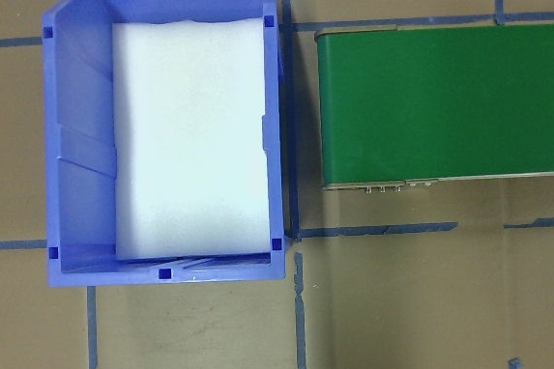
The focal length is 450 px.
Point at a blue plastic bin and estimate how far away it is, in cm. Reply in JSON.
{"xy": [80, 150], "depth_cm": 43.8}
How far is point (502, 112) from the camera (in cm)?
44.5
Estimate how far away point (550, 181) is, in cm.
50.8
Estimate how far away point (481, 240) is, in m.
0.51
